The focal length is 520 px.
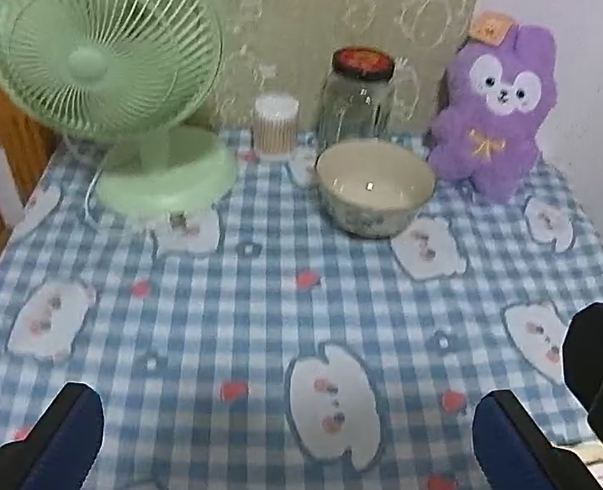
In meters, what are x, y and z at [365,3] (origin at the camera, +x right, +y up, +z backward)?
(0.078, 0.289, -0.569)

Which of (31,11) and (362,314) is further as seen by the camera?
(362,314)

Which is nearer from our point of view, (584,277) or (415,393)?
(415,393)

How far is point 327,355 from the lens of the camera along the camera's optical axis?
0.44 metres

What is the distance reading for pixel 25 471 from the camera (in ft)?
0.26

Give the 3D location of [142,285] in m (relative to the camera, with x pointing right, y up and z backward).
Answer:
(-0.153, -0.039, -0.483)

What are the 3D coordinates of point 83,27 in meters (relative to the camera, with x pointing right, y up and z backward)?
(-0.166, 0.168, -0.347)

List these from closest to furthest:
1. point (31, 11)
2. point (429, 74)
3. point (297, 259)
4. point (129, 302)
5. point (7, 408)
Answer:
1. point (31, 11)
2. point (7, 408)
3. point (129, 302)
4. point (297, 259)
5. point (429, 74)

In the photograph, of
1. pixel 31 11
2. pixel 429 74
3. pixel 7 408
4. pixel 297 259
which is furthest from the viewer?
pixel 429 74

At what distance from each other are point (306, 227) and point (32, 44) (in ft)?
1.09

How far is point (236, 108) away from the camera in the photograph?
2.181ft

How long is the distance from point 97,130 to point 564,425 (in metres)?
0.50

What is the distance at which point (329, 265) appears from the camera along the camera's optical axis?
519mm

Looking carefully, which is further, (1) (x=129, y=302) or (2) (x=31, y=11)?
(1) (x=129, y=302)

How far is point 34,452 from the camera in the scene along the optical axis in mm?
84

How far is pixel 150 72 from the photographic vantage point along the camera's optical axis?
38.9 centimetres

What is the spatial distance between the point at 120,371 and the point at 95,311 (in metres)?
0.07

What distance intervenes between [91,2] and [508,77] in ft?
1.50

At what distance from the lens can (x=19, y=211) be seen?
74.7cm

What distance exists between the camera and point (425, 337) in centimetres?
46.3

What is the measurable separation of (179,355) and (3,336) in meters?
0.17

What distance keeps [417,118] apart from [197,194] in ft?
1.06

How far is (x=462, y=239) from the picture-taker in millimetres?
555
